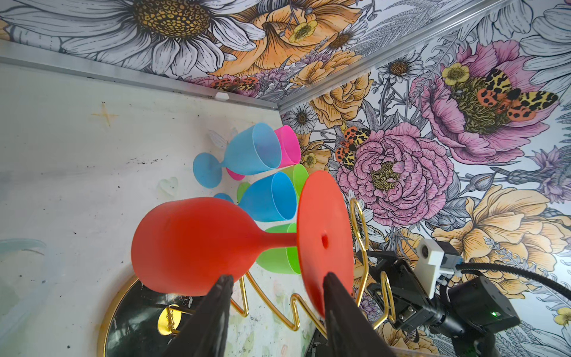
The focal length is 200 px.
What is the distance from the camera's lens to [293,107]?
84.5 cm

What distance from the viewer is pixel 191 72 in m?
0.45

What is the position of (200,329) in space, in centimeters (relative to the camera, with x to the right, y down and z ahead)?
(-2.4, 4.5, 6.2)

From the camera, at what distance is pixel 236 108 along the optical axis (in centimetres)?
57.7

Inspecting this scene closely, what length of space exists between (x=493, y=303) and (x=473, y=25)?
0.66 metres

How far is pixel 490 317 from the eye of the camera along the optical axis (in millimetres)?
312

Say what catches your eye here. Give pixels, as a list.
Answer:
- bowl [191,244]

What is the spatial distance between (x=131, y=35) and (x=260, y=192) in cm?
29.9

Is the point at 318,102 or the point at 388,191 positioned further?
the point at 318,102

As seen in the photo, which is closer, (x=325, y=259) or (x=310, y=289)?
(x=310, y=289)

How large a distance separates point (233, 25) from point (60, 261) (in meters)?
0.40

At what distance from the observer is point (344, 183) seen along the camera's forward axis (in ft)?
2.63

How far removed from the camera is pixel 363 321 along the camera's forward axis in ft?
0.22

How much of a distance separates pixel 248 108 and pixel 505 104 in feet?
2.37

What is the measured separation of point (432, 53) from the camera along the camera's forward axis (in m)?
0.61

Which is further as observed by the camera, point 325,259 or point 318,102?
point 318,102

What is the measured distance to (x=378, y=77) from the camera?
0.69 meters

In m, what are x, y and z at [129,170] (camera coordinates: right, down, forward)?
(-0.233, -0.002, 0.315)
